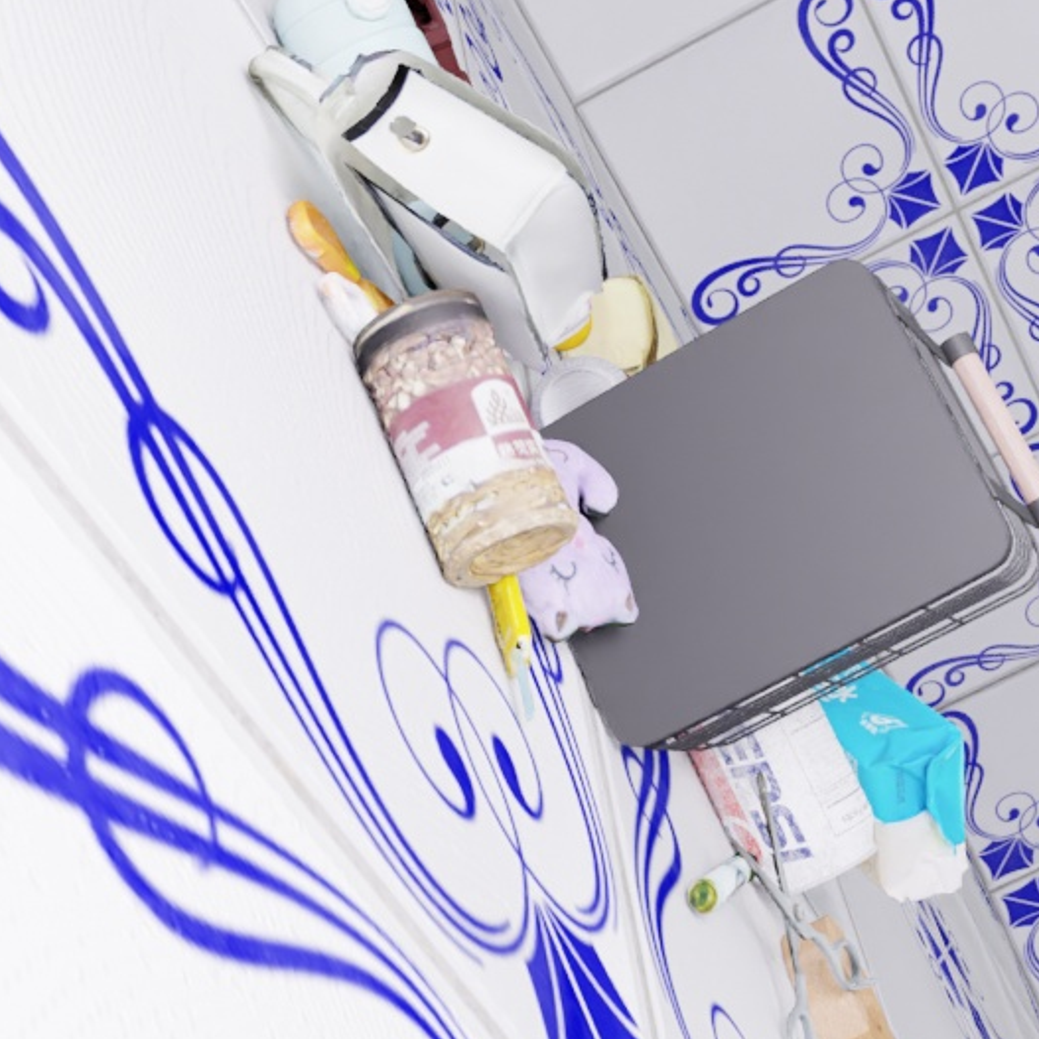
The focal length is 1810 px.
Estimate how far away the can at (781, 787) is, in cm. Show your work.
Edges: (757, 730), (829, 882)
True size ~ 9.4 cm
Size in pixels = sqrt((829 - 757)**2 + (882 - 730)**2) = 168 px
Depth = focal length * true size / size in pixels = 1810 * 9.4 / 168 = 101.3 cm
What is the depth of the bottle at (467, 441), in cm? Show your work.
Edges: (397, 304), (519, 573)
True size ~ 11.6 cm
Size in pixels = sqrt((519 - 397)**2 + (573 - 304)**2) = 295 px
Depth = focal length * true size / size in pixels = 1810 * 11.6 / 295 = 71.2 cm
